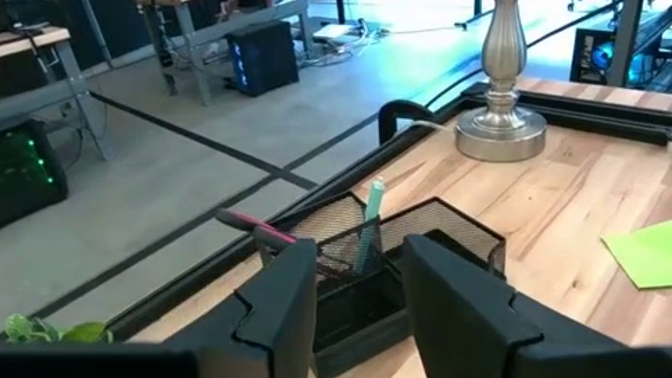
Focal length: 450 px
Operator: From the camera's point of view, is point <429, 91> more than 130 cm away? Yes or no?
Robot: Yes
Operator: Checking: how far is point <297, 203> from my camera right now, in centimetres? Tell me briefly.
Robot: Point <297, 203> is at a depth of 58.2 cm.
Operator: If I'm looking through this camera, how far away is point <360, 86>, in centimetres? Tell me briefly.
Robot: The distance from the camera to point <360, 86> is 347.0 cm.
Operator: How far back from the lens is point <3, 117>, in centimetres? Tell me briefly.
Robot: Seen from the camera, point <3, 117> lies at a depth of 237.7 cm.
